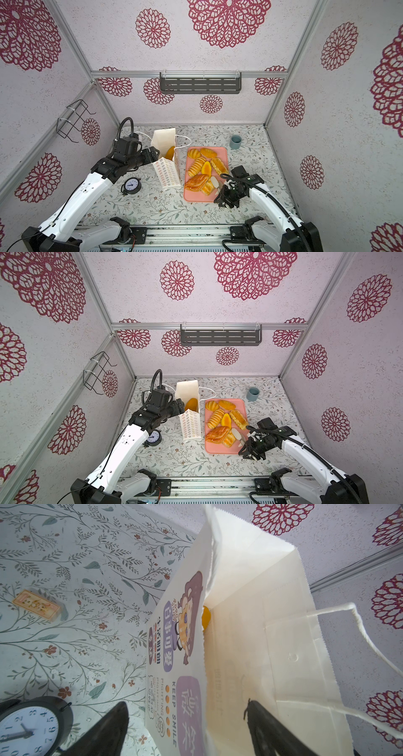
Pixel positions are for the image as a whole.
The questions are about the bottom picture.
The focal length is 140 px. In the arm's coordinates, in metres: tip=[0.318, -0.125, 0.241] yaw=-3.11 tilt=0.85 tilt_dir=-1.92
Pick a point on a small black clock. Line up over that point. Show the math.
Small black clock: pixel (28, 729)
Going straight down, the gripper lands at: (188, 710)
Error right in the picture: about -0.160 m
Error up in the picture: about -0.048 m
Picture right, in the arm's axes = (cos(yaw), sin(yaw)) = (cos(-3.11), sin(-3.11)) = (-1.000, -0.032)
Picture up, in the arm's axes = (-sin(yaw), cos(yaw)) = (0.032, -1.000)
Move = error right * picture right + error up * picture up = -0.160 * (-1.000, -0.032) + (-0.048) * (0.032, -1.000) = (0.158, 0.053) m
New position = tip + move = (0.318, -0.125) + (0.158, 0.053) = (0.476, -0.072) m
Length of the move = sqrt(0.158^2 + 0.053^2) = 0.167 m
Lined up before moving (within 0.02 m)? 0.167 >= 0.02, so no
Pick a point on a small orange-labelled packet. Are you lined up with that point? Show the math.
Small orange-labelled packet: pixel (36, 607)
Going straight down, the gripper lands at: (188, 710)
Error right in the picture: about -0.198 m
Error up in the picture: about 0.130 m
Picture right, in the arm's axes = (cos(yaw), sin(yaw)) = (cos(-3.11), sin(-3.11)) = (-1.000, -0.032)
Picture up, in the arm's axes = (-sin(yaw), cos(yaw)) = (0.032, -1.000)
Move = error right * picture right + error up * picture up = -0.198 * (-1.000, -0.032) + 0.130 * (0.032, -1.000) = (0.202, -0.124) m
New position = tip + move = (0.318, -0.125) + (0.202, -0.124) = (0.520, -0.249) m
Length of the move = sqrt(0.202^2 + (-0.124)^2) = 0.237 m
Lined up (within 0.02 m)? 0.237 >= 0.02, so no
